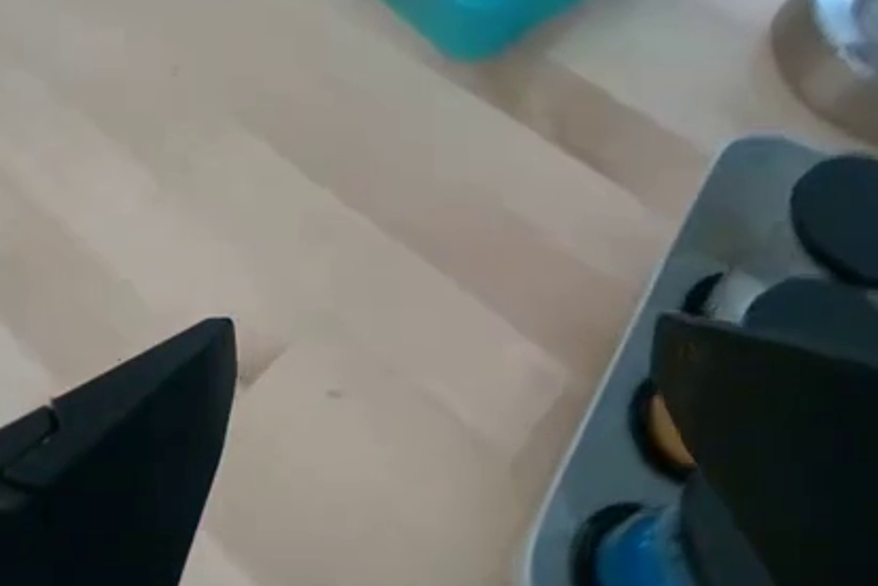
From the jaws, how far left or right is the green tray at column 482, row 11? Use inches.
1.3 in right
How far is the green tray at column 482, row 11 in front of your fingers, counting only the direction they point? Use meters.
0.253 m
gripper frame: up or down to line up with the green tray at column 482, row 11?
up
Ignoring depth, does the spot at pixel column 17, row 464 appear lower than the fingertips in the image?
yes
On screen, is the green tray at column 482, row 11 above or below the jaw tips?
above
